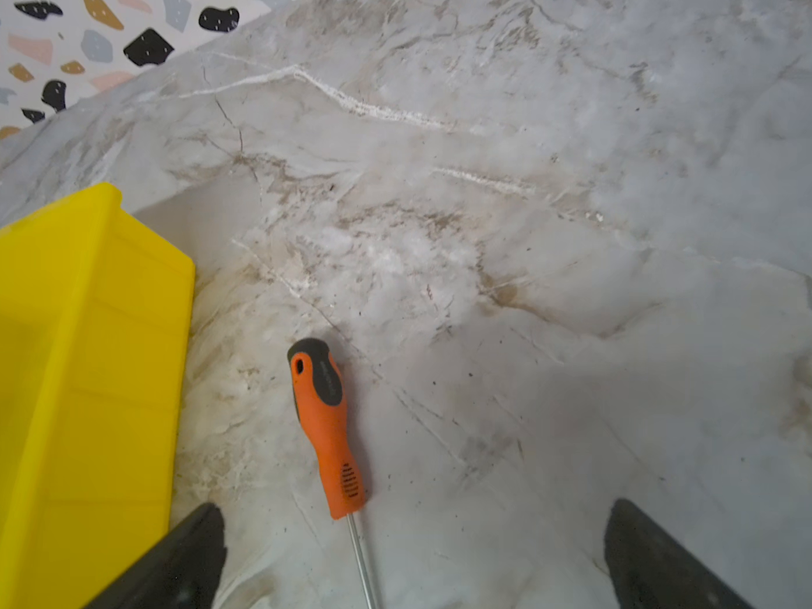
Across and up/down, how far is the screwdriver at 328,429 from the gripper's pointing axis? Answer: left: 4.3 cm, down: 4.9 cm
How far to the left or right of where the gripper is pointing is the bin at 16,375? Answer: left: 30.4 cm
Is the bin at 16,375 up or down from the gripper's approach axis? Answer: down
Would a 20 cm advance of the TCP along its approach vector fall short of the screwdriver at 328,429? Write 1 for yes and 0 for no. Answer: 0
